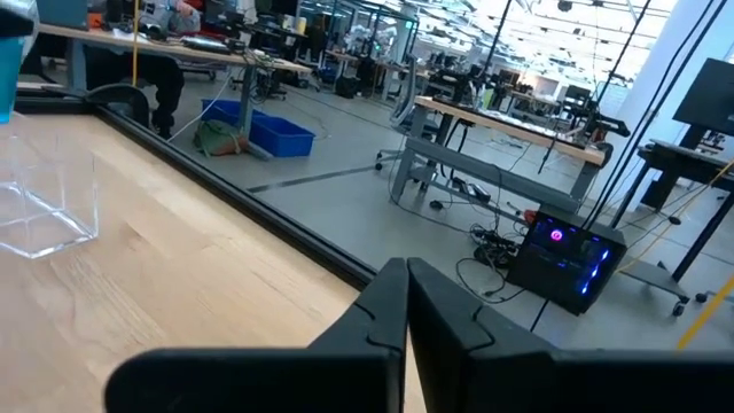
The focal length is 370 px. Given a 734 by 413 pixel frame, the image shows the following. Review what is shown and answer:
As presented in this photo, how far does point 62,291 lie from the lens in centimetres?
26.7

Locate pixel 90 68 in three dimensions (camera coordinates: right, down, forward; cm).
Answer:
(-156.8, -79.6, 206.3)

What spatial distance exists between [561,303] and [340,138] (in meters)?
2.876

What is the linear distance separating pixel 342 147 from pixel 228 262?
3632 millimetres

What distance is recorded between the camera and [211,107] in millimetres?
3167

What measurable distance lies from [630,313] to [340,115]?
4.092 m

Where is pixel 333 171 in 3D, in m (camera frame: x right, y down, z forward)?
(-0.302, -0.326, 3.192)

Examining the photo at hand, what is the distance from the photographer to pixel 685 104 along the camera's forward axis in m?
2.194

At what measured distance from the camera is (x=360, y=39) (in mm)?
5186

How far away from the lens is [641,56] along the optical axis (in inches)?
135.75

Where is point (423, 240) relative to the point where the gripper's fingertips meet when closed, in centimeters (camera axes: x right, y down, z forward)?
(35.2, 18.3, 232.0)

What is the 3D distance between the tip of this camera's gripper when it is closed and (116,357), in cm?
22.3

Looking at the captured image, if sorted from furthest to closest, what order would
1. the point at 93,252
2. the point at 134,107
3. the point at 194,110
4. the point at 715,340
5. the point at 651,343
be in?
the point at 194,110
the point at 715,340
the point at 651,343
the point at 134,107
the point at 93,252

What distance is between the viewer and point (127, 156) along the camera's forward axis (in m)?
0.496

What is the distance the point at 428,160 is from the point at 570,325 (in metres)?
1.532

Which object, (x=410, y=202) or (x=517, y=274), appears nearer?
(x=517, y=274)

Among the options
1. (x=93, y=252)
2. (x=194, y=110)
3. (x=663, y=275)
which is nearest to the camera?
(x=93, y=252)

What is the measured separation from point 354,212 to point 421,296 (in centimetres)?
247.0

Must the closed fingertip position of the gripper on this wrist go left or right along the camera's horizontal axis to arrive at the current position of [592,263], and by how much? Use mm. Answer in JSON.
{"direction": "right", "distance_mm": 1211}

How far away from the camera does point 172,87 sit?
8.506 feet

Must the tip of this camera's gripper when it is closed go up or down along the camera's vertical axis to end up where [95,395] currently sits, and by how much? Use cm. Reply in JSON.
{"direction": "down", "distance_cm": 8.7}

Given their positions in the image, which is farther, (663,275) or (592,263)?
(663,275)

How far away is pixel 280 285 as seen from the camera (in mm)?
337

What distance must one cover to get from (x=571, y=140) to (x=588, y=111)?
2.022 ft

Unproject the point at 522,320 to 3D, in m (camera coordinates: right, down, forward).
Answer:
(0.784, 0.566, 1.877)

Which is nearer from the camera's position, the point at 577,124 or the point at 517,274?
the point at 517,274

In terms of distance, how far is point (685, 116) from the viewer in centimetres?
220.6
